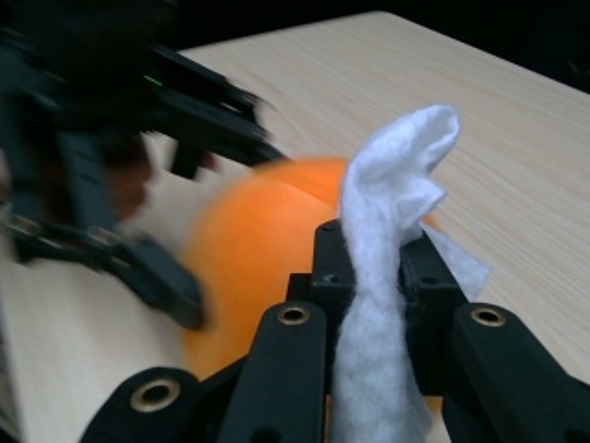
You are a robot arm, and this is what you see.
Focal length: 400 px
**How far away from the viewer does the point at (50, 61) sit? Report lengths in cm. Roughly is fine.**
15

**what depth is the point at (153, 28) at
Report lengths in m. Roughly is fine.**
0.17

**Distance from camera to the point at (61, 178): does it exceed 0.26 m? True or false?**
False.

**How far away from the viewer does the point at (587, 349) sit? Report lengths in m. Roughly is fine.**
0.22

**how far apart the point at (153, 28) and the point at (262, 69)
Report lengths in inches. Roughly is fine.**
14

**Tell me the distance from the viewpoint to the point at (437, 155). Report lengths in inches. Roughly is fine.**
4

